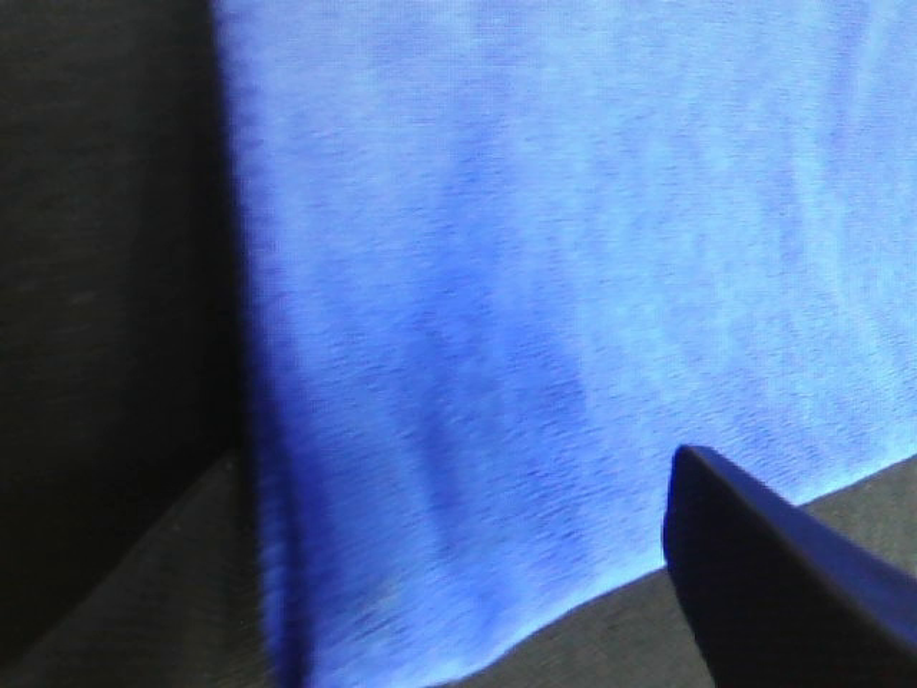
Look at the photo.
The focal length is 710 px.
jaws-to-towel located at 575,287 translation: right 2.7 cm, up 2.2 cm, forward 4.6 cm
